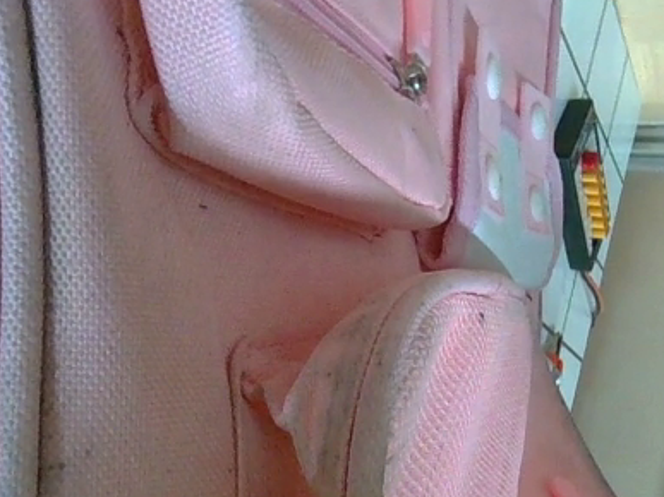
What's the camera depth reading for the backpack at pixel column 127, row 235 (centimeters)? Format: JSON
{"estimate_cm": 9.8}

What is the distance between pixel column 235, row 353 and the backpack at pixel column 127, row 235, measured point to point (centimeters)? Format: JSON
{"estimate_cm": 3.1}

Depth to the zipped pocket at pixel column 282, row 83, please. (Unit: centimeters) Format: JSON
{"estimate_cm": 11.1}

